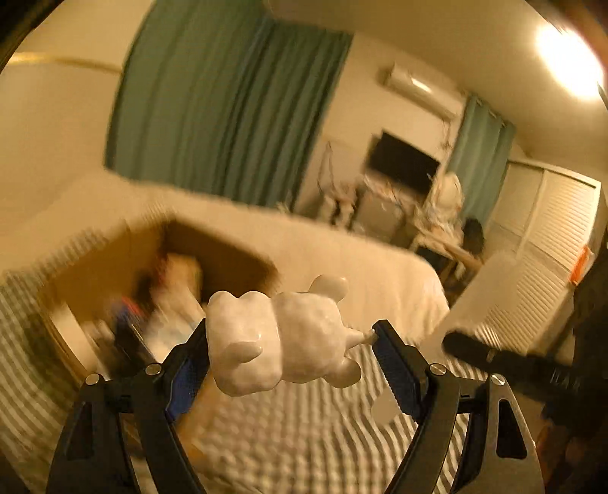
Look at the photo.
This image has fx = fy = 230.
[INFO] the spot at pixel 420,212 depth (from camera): 2.05 meters
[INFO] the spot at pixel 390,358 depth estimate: 0.10 meters
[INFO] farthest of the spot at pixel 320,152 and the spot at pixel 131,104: the spot at pixel 320,152
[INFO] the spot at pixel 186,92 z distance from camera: 1.06 meters
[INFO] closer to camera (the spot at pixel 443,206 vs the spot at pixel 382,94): the spot at pixel 382,94
